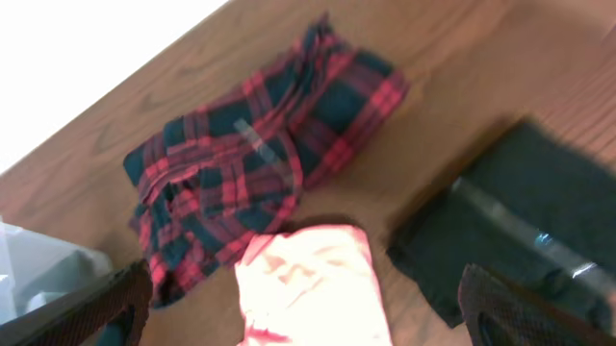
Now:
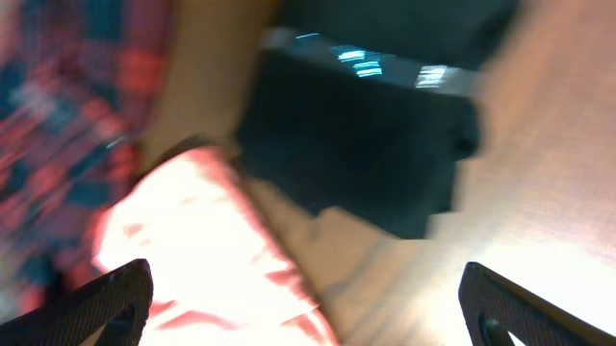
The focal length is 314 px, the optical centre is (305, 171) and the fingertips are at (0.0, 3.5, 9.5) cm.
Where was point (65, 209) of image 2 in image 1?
[232, 220]
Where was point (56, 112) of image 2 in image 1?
[267, 151]
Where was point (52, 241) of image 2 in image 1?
[204, 237]
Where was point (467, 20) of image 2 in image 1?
out of view
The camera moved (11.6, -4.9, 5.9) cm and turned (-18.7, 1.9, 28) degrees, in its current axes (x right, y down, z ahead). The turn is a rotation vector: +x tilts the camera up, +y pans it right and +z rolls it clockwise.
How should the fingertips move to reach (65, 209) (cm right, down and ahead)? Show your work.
In image 1: (232, 220)
Lens distortion: small
With the camera's turn undone = (232, 220) rotated by (18.7, -1.9, -28) degrees = (229, 152)
Disparity in x = 229 - 65 = 164 px
Pixels from centre = 229 - 305 = -76 px
Depth = (focal length · move right - pixels from centre · move ahead) / disparity = (314 · 11.6 - (-76) · 5.9) / 164 = (3642.4 - (-448.4)) / 164 = 4090.8 / 164 = 24.9 cm
Right of the camera ≈ -19.3 cm
Down from the camera ≈ 3.0 cm
Offset = (right, down, depth) - fingertips = (-19.3, 3.0, 24.9) - (0.0, 3.5, 9.5) = (-19.3, -0.5, 15.4) cm
Between the fingers? no
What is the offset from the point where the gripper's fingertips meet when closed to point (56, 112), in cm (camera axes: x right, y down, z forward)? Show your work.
In image 1: (267, 151)
Lens distortion: small
With the camera's turn undone = (267, 151) rotated by (18.7, -1.9, -28) degrees = (223, 71)
Disparity in x = 223 - 56 = 167 px
Pixels from centre = 223 - 305 = -82 px
Depth = (focal length · move right - pixels from centre · move ahead) / disparity = (314 · 11.6 - (-82) · 5.9) / 167 = (3642.4 - (-483.8)) / 167 = 4126.2 / 167 = 24.7 cm
Right of the camera ≈ -19.9 cm
Down from the camera ≈ -4.7 cm
Offset = (right, down, depth) - fingertips = (-19.9, -4.7, 24.7) - (0.0, 3.5, 9.5) = (-19.9, -8.2, 15.2) cm
Between the fingers? no
